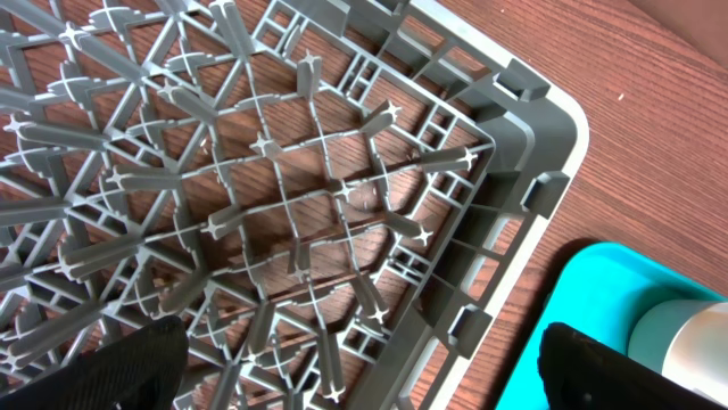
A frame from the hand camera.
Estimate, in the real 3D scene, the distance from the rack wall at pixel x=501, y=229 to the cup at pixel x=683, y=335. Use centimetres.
They're about 19.3 cm apart.
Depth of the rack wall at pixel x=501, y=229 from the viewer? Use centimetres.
About 25.7 cm.
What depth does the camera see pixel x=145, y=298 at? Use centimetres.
Roughly 26.2 cm.
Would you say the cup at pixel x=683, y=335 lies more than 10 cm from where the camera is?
yep
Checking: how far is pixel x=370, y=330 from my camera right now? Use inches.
Pixel x=370, y=330 sits about 11.5 in away.
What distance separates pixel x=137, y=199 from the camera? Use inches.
Somewhere near 10.5 in.
